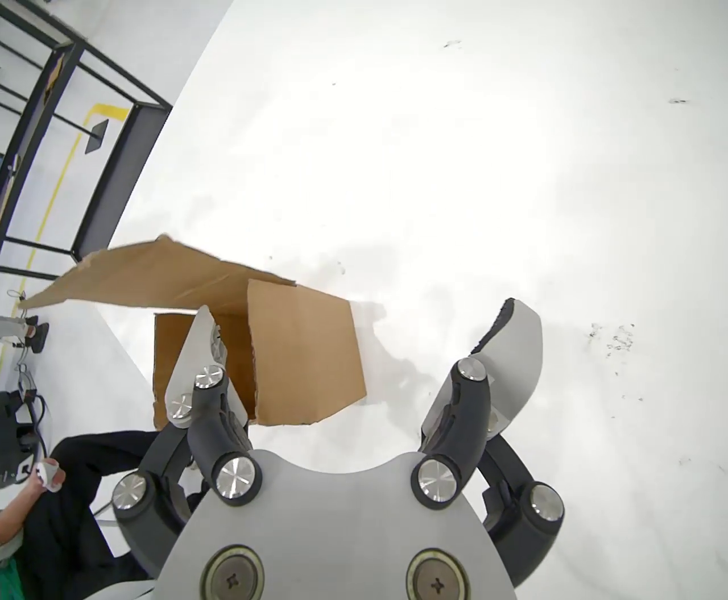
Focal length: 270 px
Query: How far is point x=563, y=406 from me, looking through this camera? No need to be exact. Reply in plain English.
Result: The depth of point x=563, y=406 is 16 cm.
Query: What depth does the camera see point x=594, y=220 at? No need to be exact. Reply in plain English.
Result: The depth of point x=594, y=220 is 17 cm.
Query: What depth does the camera see point x=504, y=294 at? No need to be exact. Reply in plain English.
Result: The estimated depth of point x=504, y=294 from the camera is 18 cm.
Query: Give me the range from the camera to point x=302, y=41. No need to be exact. Reply in plain English.
Result: Along the camera's viewing axis, point x=302, y=41 is 31 cm out.
Query: What's the distance from my viewpoint to point x=326, y=44? No need to be exact. Reply in plain English.
Result: The distance from the camera to point x=326, y=44 is 30 cm.
Query: What distance is point x=183, y=203 from the camera at? No need to be exact. Reply in plain English.
Result: The z-distance from the camera to point x=183, y=203 is 36 cm.
Query: How far is it from point x=563, y=406 over to point x=202, y=92? No need to be exact. Reply in plain English.
Result: From point x=563, y=406 to point x=202, y=92 it is 55 cm.
